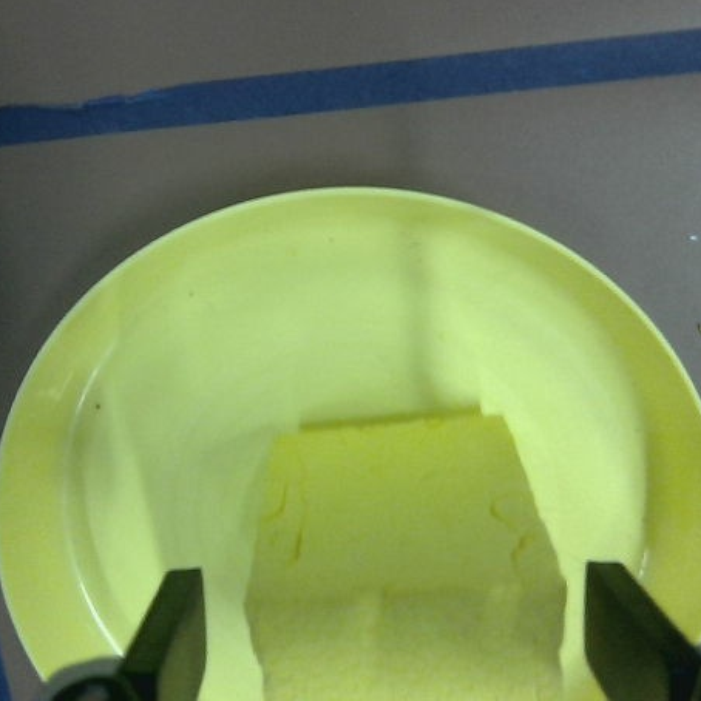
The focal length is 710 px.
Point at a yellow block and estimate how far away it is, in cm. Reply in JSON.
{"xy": [389, 485], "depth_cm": 16.7}
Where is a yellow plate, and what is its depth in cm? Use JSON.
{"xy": [133, 423], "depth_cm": 19.3}
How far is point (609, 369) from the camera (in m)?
0.185
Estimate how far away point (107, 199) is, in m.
0.187
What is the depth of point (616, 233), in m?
0.183
